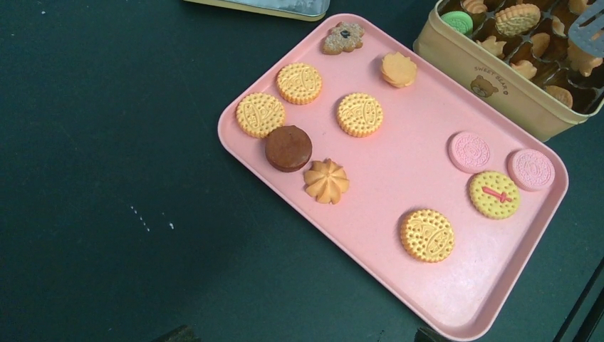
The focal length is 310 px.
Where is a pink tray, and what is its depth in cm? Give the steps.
Pixel: (405, 178)
Opposite edges: (282, 59), (524, 266)
Size in the image = √((524 − 282)² + (266 − 59)²) = 318 px
True size ≈ 30.6 cm
Distance = focal length × true size ÷ size in the image = 310 × 30.6 ÷ 318 = 29.8 cm
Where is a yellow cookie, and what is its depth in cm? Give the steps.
Pixel: (493, 189)
Opposite edges: (469, 195), (519, 195)
Size in the image = 519 − 469 = 50 px
True size ≈ 5.0 cm
Distance = focal length × true size ÷ size in the image = 310 × 5.0 ÷ 50 = 31.0 cm
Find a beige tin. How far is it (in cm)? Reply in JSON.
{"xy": [481, 71], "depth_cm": 31.3}
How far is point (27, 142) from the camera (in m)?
0.295
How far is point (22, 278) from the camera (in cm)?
25.7
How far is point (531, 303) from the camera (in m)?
0.275
